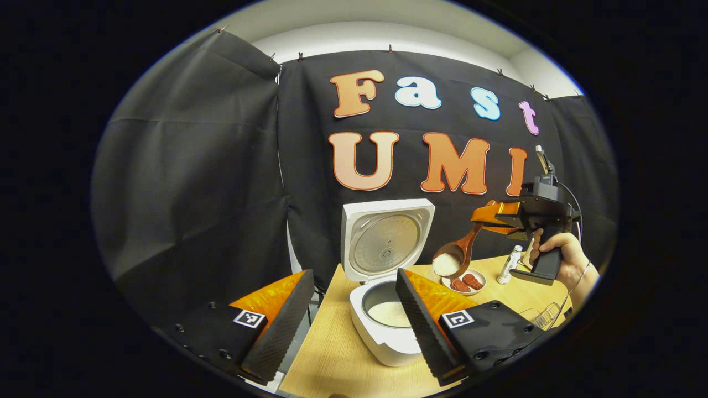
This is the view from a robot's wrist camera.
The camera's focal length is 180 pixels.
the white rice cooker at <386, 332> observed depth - 10.5 inches
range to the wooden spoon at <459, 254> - 10.4 inches
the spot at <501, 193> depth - 27.1 inches
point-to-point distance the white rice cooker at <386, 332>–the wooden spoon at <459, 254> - 9.3 inches
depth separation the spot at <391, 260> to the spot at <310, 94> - 13.3 inches
